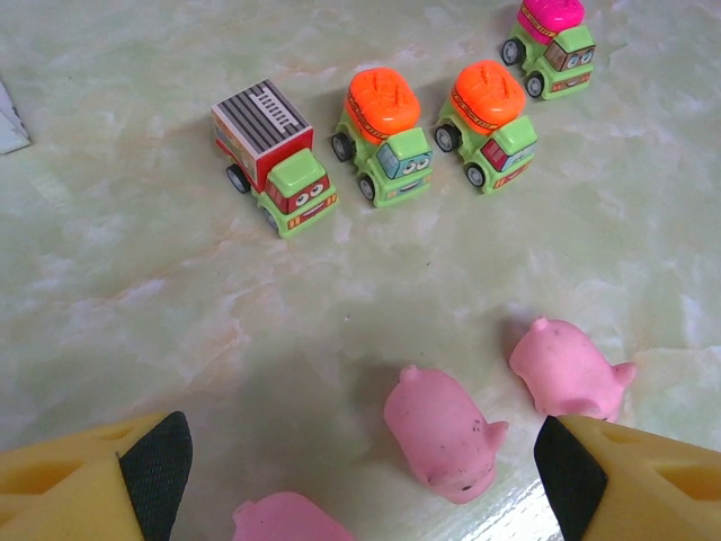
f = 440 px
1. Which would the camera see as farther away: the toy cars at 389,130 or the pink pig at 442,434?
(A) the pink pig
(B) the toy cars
(B)
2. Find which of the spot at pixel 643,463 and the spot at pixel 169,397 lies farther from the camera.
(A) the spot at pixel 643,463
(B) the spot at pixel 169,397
(B)
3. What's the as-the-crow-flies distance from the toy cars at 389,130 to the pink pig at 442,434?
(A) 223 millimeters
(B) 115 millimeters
(B)
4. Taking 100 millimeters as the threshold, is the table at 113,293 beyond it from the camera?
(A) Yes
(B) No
(A)
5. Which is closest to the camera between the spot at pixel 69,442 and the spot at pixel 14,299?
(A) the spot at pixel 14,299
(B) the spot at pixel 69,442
(B)
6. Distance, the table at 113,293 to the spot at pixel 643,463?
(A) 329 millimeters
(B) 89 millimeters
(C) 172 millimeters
(C)
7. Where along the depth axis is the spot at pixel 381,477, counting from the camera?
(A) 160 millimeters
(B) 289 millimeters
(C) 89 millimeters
(A)
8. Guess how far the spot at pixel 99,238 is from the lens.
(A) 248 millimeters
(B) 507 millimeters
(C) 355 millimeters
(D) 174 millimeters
(D)
